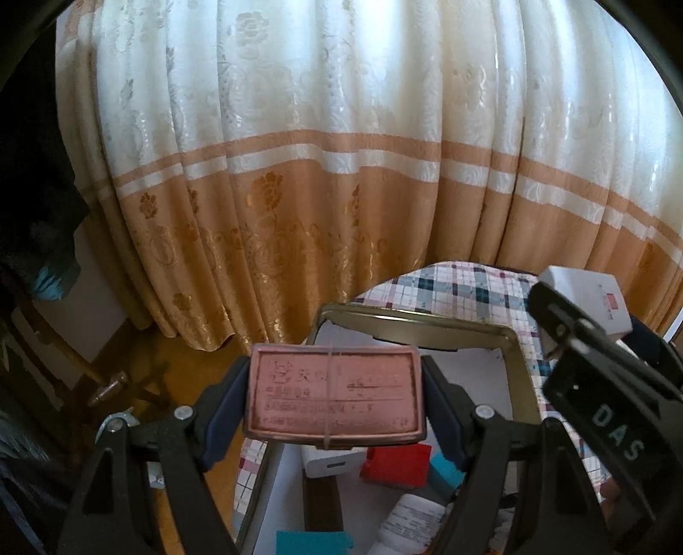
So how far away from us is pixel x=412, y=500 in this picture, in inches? 4.5 inches
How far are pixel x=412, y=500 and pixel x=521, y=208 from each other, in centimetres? 41.8 centimetres
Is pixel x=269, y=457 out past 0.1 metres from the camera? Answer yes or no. yes
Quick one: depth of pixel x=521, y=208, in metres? 0.323 metres
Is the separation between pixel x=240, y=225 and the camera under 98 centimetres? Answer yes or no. yes
